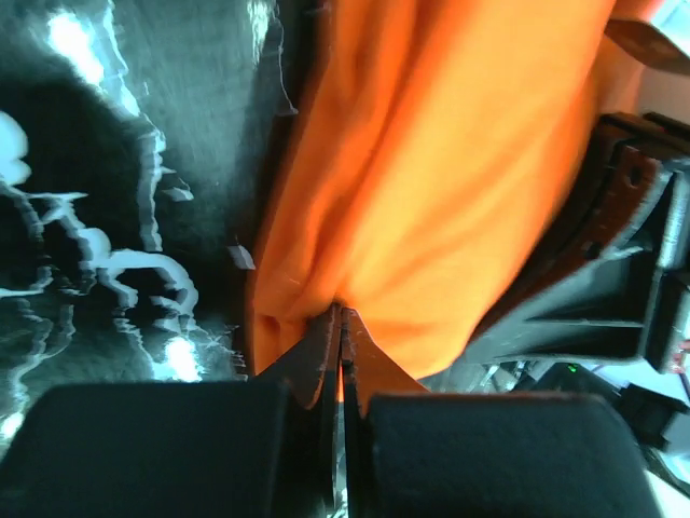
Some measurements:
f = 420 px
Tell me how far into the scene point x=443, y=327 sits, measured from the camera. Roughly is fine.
about 18 centimeters
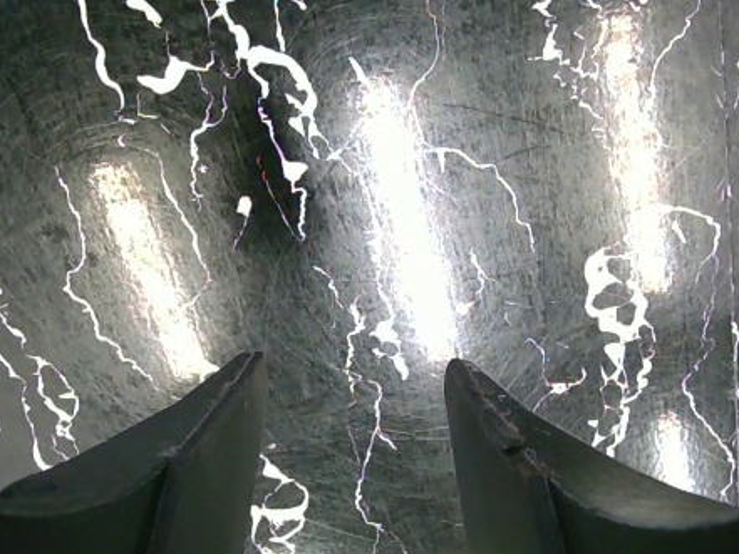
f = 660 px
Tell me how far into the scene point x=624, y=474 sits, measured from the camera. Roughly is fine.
about 8 centimeters
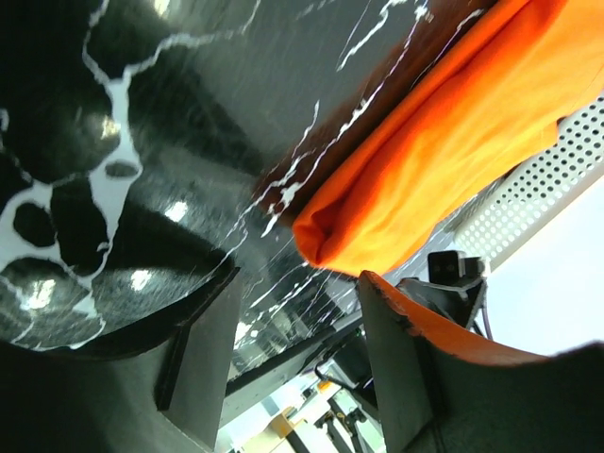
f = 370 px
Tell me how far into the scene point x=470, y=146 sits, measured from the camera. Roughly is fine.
about 18 centimeters
